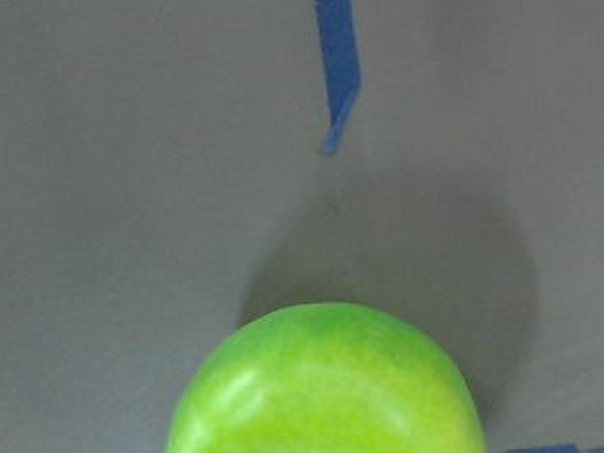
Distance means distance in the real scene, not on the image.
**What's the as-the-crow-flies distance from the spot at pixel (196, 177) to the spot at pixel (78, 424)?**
8.5 cm

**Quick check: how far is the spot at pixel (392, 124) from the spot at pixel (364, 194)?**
2.1 cm

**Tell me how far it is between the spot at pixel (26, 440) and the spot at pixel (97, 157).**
9.0 cm

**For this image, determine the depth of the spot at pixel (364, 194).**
25.6 cm

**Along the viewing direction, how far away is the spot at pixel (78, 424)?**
28.2 cm

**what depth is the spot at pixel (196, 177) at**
26.2 cm

